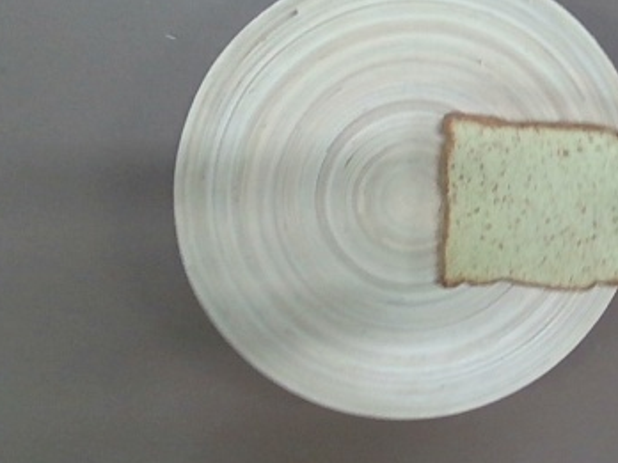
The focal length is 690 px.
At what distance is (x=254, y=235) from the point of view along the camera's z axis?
18.03 inches

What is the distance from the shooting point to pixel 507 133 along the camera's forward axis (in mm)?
422

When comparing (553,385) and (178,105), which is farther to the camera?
(553,385)

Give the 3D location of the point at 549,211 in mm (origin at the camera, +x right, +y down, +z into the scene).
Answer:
(155, -13, 427)

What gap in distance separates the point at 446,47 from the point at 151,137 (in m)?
0.197

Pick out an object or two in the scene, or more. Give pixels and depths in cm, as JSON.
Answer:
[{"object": "bread", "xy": [553, 203], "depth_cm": 42.5}, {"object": "plate", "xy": [332, 206], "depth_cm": 46.3}]

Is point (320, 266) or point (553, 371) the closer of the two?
point (320, 266)

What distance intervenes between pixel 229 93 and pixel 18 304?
207 mm

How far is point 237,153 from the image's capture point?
1.438 ft

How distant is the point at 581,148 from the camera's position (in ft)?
1.348

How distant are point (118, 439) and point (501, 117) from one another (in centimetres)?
35.2

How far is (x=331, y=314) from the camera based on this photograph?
0.476m

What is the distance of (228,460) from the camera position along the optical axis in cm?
52.2

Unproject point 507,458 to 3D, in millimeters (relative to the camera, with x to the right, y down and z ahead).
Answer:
(155, 179, 523)

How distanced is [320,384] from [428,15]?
0.254 metres

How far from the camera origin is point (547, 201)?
425 millimetres

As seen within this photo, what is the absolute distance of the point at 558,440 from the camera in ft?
1.700

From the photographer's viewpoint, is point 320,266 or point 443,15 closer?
point 443,15
